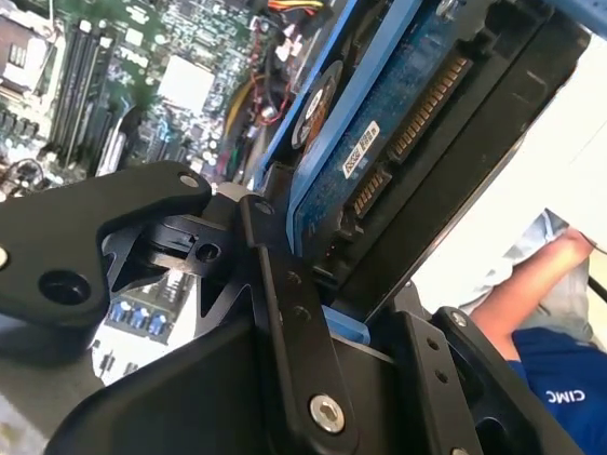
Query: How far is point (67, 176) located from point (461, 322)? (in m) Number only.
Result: 0.483
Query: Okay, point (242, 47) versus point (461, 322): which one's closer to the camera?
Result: point (461, 322)
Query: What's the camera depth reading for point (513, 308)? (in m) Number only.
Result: 0.826
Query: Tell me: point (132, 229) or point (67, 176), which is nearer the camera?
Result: point (132, 229)
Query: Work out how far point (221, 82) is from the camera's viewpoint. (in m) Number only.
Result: 0.432
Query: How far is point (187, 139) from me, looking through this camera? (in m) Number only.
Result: 0.460
